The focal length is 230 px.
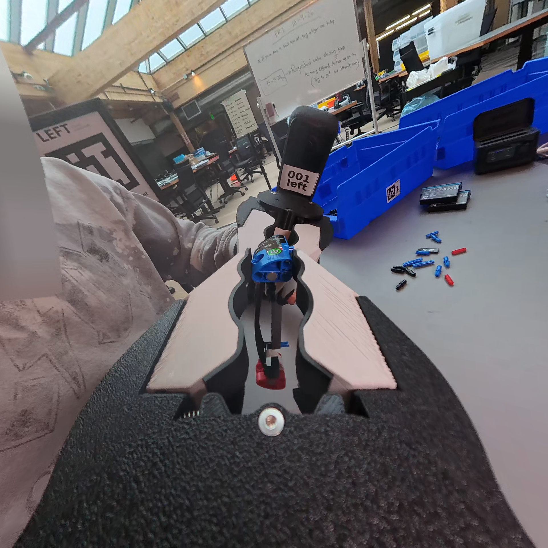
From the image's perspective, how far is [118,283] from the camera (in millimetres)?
279

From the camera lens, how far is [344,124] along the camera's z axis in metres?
3.549

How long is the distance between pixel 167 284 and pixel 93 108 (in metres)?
0.510

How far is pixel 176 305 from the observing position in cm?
9.1

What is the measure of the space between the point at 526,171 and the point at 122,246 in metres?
0.630

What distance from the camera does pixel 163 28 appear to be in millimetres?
4101

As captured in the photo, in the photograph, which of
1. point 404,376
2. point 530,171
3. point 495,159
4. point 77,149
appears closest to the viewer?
point 404,376

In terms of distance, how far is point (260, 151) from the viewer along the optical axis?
15.359 ft

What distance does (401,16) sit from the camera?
4.916m

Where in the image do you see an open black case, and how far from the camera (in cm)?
(504, 142), 37.7 cm

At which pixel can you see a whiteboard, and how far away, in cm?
(305,56), 190.6 cm

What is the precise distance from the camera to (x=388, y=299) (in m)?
0.277

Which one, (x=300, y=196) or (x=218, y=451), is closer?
(x=218, y=451)

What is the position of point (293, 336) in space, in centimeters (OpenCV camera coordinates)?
(2.5, 7.9, 28.8)

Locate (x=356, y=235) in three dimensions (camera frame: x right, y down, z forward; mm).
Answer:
(152, -70, 422)

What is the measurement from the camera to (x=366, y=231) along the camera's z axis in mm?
419

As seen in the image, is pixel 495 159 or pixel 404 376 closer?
pixel 404 376

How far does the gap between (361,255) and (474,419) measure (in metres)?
0.244

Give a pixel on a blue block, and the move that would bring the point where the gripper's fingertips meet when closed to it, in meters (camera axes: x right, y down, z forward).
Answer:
(271, 265), offset (-0.001, 0.009, -0.018)

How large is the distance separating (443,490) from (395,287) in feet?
0.900
